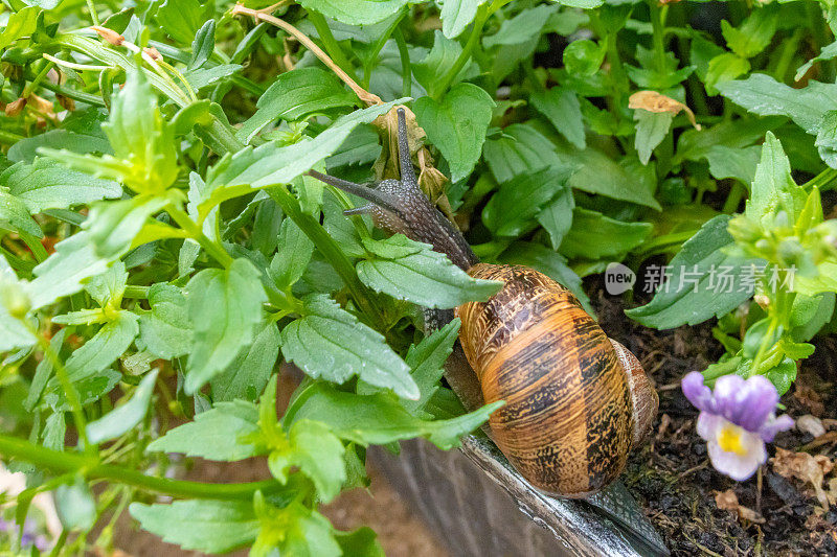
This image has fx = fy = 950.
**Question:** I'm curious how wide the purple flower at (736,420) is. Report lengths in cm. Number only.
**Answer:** 1.5

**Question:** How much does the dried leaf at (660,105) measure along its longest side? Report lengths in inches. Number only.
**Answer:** 0.6

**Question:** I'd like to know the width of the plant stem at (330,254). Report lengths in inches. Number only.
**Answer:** 0.1

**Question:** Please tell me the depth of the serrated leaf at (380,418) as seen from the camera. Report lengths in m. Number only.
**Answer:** 0.130

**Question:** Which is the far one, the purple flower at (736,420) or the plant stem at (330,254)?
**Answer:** plant stem

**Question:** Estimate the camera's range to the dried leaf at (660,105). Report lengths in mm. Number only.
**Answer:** 185

